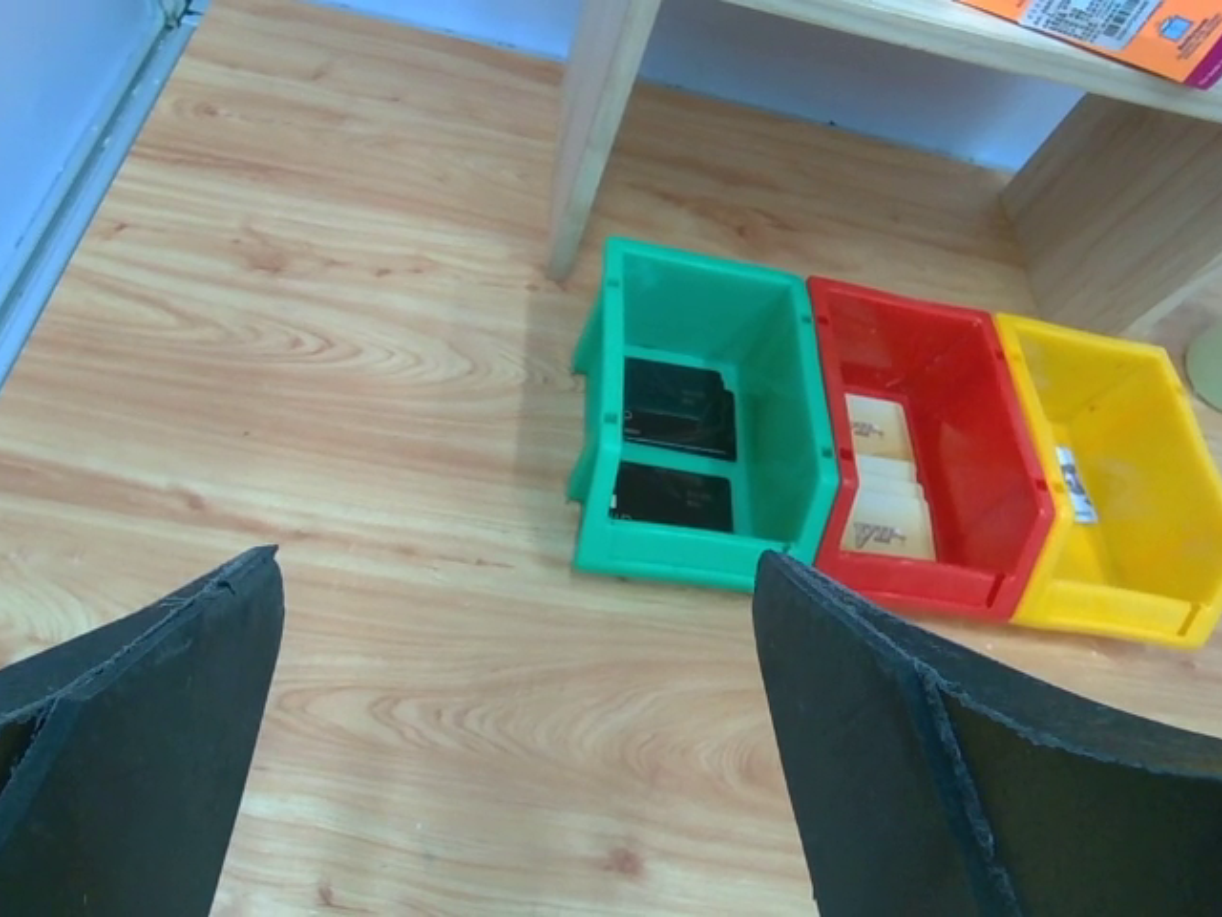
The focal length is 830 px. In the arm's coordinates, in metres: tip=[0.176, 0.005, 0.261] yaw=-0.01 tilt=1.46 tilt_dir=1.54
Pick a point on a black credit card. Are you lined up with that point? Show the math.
Black credit card: pixel (674, 396)
Going straight down, the gripper lands at: (414, 813)
Gap right in the image: about 0.140 m
Gap up in the image: about 0.241 m
Image right, in the arm's axes = (cos(yaw), sin(yaw)) = (cos(-0.01), sin(-0.01)) = (1.000, -0.010)
Image up, in the arm's axes = (-sin(yaw), cos(yaw)) = (0.010, 1.000)
Move = gap right * image right + gap up * image up = 0.140 * (1.000, -0.010) + 0.241 * (0.010, 1.000) = (0.142, 0.240) m
Goal = tip + move = (0.176, 0.005) + (0.142, 0.240) = (0.318, 0.245) m
Distance to move = sqrt(0.142^2 + 0.240^2) = 0.279 m
Lined up (within 0.02 m)? 0.279 >= 0.02, so no
